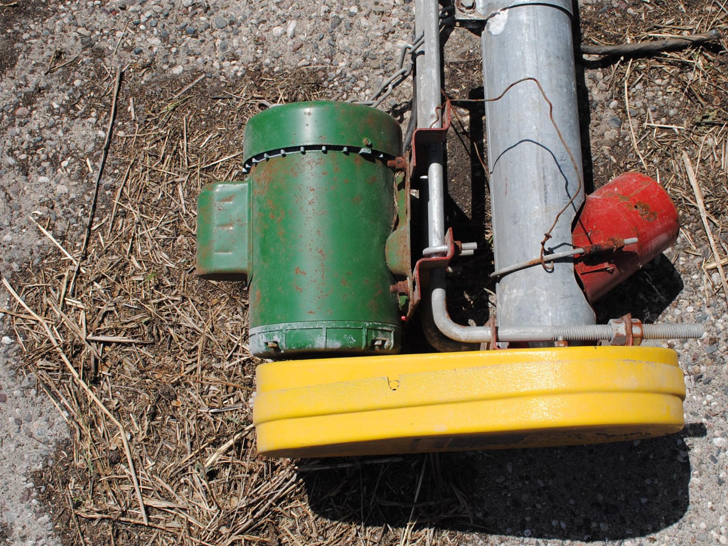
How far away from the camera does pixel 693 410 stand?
2508mm

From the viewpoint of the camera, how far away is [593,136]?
8.75 feet

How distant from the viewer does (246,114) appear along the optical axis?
275 centimetres

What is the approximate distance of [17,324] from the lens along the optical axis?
2.70 m

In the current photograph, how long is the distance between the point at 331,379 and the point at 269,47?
1.48 meters

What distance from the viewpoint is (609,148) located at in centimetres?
265

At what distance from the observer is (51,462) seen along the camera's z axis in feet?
8.59

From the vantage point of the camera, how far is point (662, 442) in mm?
2498

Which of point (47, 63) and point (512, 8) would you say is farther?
point (47, 63)

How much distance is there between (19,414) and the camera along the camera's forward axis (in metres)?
2.65

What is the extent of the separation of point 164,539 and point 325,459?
0.61 metres

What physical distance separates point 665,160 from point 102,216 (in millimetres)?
2074

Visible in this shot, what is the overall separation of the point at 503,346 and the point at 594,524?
85cm

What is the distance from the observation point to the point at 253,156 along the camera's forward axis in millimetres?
2161

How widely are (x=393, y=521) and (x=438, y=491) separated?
0.60 ft

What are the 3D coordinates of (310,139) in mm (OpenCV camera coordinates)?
(-149, -377, 2071)

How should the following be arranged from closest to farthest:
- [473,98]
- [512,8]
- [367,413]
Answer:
1. [367,413]
2. [512,8]
3. [473,98]

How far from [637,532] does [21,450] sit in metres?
2.14

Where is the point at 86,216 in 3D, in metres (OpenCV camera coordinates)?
(-1.02, -0.21, 2.74)

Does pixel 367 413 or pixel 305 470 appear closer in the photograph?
pixel 367 413

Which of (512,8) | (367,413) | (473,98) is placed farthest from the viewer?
(473,98)

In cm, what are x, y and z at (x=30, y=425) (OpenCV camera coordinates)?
(-117, 54, 264)
